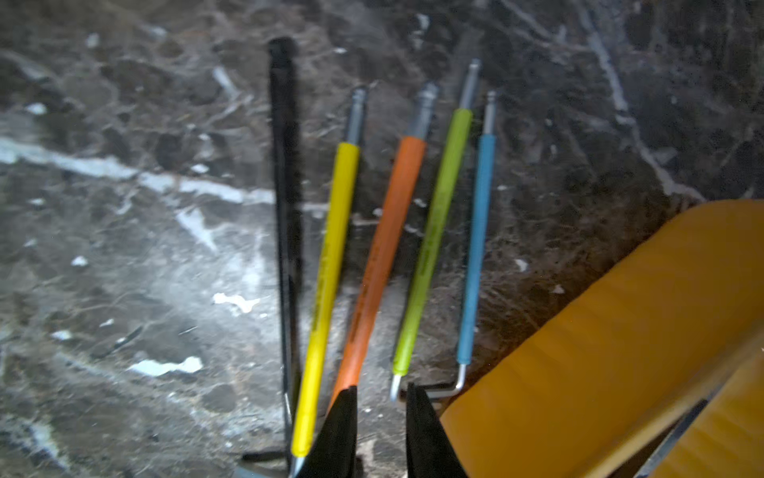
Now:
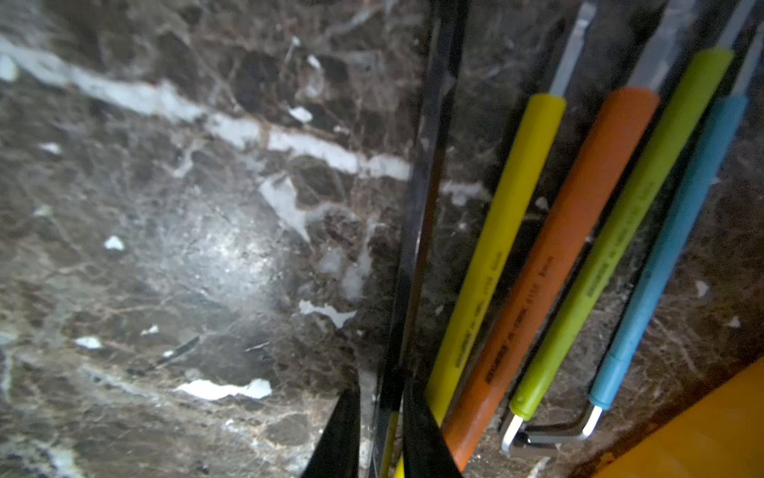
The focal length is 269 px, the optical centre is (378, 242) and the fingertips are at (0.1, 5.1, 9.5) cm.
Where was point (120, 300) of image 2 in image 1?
[84, 302]
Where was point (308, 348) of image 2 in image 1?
[226, 329]
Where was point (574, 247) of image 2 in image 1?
[391, 239]
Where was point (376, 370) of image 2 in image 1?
[280, 345]
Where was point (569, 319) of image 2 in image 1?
[414, 294]
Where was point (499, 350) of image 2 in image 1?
[356, 317]
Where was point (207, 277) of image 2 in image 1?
[145, 280]
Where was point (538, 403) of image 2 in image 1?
[409, 361]
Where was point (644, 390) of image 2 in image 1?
[504, 349]
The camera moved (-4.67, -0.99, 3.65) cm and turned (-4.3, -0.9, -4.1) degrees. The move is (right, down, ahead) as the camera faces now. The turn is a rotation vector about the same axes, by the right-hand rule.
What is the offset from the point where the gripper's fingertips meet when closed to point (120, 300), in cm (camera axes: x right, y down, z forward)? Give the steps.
Match in image 1: (84, 302)
Lens distortion: small
Without the rotation = (84, 302) rotated by (4.3, 0.9, 4.1) degrees = (93, 260)
Shift in y = 260 - 300 = -40 px
Pixels from centre = 260 - 242 = 18 px
Depth = (focal length * move down - pixels from centre * move ahead) / shift = (269 * (-0.99) - 18 * 3.65) / (-40) = (-266.31 - 65.7) / (-40) = -332.01 / (-40) = 8.3 cm
Right of the camera = (x - centre x) * depth / focal length = (120 - 378) * 8.3 / 269 = -8.0 cm
Down from the camera = (y - centre y) * depth / focal length = (300 - 242) * 8.3 / 269 = 1.8 cm
Offset = (right, down, depth) - fingertips = (-8.0, 1.8, 8.3) - (0.1, 5.1, 9.5) = (-8.1, -3.3, -1.2) cm
Would closing now pinch that exact spot? no
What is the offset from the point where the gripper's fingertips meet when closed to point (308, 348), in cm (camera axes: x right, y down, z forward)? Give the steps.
Match in image 1: (226, 329)
Lens distortion: small
Without the rotation = (226, 329) rotated by (4.3, 0.9, 4.1) degrees = (229, 296)
Shift in x = 229 - 308 = -79 px
Pixels from centre = 229 - 378 = -149 px
Depth = (focal length * move right - pixels from centre * move ahead) / shift = (269 * (-4.67) - (-149) * 3.65) / (-79) = (-1256.23 - (-543.85)) / (-79) = -712.38 / (-79) = 9.0 cm
Right of the camera ≈ -2.3 cm
Down from the camera ≈ 3.3 cm
Offset = (right, down, depth) - fingertips = (-2.3, 3.3, 9.0) - (0.1, 5.1, 9.5) = (-2.4, -1.8, -0.5) cm
Would closing now pinch that exact spot? maybe
